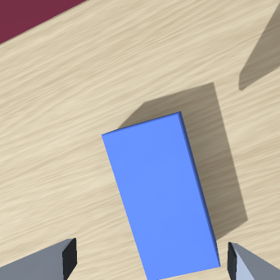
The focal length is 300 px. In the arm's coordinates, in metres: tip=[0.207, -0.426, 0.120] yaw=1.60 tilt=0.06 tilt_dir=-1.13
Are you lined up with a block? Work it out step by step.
Block: at (163, 197)
Spot straight below the gripper: (168, 188)
Offset right in the picture: about -0.005 m
Offset up in the picture: about -0.007 m
Picture right, in the arm's axes = (cos(yaw), sin(yaw)) = (cos(1.60), sin(1.60)) = (-0.029, 1.000)
Picture up, in the arm's axes = (-sin(yaw), cos(yaw)) = (-1.000, -0.029)
Move = offset right * picture right + offset up * picture up = -0.005 * (-0.029, 1.000) + (-0.007) * (-1.000, -0.029) = (0.007, -0.005) m
Goal = tip + move = (0.207, -0.426) + (0.007, -0.005) = (0.214, -0.431) m
Length of the move = sqrt(0.007^2 + (-0.005)^2) = 0.009 m
Lined up (within 0.02 m)? 0.009 < 0.02, so yes
